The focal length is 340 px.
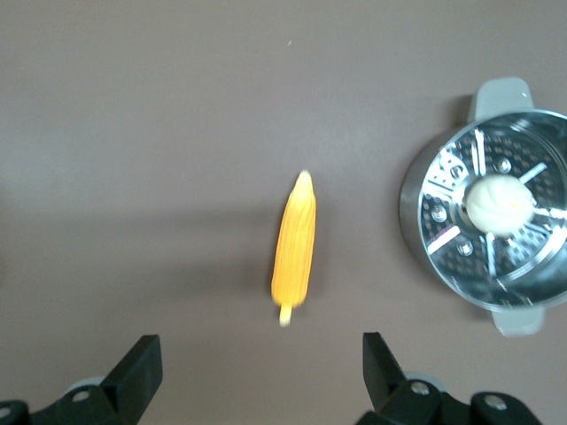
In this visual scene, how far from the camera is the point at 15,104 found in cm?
47.4

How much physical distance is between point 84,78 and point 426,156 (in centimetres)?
46.9

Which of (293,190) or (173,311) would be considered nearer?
(293,190)

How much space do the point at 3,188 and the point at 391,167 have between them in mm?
550

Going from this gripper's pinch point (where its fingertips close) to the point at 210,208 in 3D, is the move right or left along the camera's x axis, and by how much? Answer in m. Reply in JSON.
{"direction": "left", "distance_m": 0.095}

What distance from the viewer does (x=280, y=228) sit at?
0.484 m

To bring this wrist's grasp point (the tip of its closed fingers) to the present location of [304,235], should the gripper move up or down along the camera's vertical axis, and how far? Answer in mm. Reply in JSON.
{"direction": "up", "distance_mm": 32}

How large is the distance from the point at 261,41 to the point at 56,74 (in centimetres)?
28.7

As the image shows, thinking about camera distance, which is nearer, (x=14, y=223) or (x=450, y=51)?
(x=450, y=51)

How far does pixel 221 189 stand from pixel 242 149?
6.3 centimetres

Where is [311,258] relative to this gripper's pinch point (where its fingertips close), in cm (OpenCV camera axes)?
(4.5, 0.0, 29.3)

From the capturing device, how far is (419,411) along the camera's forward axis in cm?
9.4

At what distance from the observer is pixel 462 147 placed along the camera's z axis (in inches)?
18.05

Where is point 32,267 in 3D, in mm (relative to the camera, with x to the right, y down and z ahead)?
(-374, 80, 501)

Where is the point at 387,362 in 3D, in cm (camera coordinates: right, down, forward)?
(3.6, 5.3, 12.1)

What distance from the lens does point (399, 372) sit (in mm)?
116

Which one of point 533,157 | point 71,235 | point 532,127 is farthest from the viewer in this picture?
point 71,235

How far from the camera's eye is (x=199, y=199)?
48.2 centimetres

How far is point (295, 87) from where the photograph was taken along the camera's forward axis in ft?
1.509

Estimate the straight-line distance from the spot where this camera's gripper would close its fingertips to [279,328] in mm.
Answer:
355

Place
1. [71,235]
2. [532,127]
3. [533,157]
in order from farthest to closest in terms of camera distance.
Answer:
[71,235], [533,157], [532,127]

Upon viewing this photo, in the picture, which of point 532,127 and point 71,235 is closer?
point 532,127

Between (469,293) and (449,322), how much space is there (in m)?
0.079

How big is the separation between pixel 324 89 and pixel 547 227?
355 millimetres

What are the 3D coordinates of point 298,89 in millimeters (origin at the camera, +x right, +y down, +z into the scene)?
(17, -167, 460)

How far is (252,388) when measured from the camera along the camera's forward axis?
51.3 cm

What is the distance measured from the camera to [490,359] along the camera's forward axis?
1.632 feet
